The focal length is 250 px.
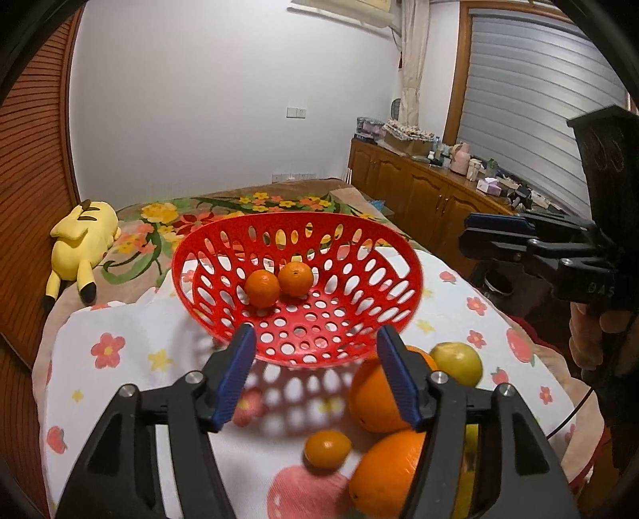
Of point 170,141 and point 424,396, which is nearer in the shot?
point 424,396

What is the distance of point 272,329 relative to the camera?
0.277 metres

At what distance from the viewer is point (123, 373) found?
0.185 metres

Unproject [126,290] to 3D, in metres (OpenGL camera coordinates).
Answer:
(-0.600, -0.079, -0.597)

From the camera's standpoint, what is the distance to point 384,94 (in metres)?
1.925

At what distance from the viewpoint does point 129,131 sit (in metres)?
1.243

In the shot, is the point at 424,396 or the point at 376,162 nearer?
the point at 424,396

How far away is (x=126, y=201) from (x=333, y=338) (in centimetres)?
217.0

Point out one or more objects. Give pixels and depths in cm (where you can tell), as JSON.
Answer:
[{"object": "cluttered wooden cabinet", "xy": [423, 192], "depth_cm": 153.3}, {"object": "yellow plush toy", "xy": [82, 240]}, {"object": "small tangerine", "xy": [328, 448], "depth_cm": 15.1}, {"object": "red perforated basket", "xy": [399, 256]}]

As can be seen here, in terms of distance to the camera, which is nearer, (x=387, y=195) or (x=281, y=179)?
(x=387, y=195)

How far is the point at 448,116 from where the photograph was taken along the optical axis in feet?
4.975

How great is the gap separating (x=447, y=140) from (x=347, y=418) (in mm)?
2108

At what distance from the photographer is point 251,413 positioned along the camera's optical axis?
0.633 ft

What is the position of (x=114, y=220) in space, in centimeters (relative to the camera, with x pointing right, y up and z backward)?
(-84.4, 18.5, -74.9)

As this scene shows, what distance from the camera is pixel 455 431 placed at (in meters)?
0.049

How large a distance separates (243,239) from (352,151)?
7.157 ft

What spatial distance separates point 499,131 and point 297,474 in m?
2.082

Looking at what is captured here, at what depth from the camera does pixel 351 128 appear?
206.4 cm
